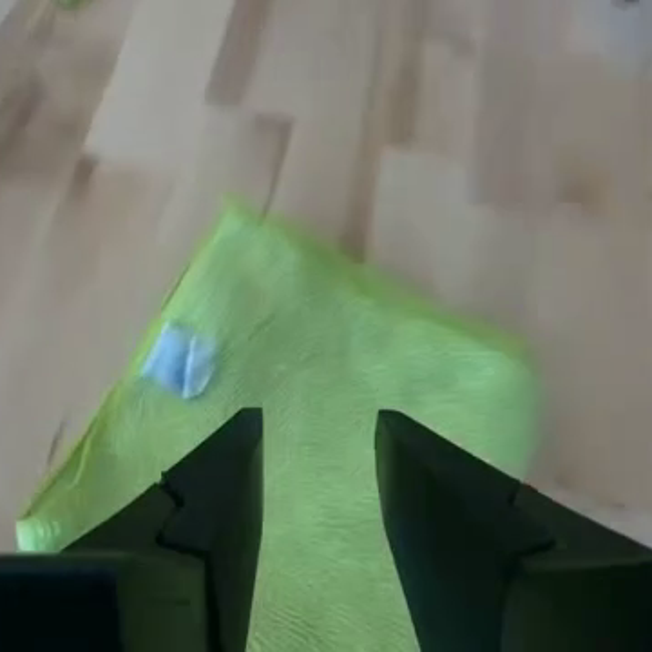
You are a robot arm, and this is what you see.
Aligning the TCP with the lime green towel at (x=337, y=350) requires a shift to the right.
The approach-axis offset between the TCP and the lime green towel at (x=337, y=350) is 12.4 centimetres.
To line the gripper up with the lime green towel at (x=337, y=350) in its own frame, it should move 1.8 centimetres to the right and 3.3 centimetres down.
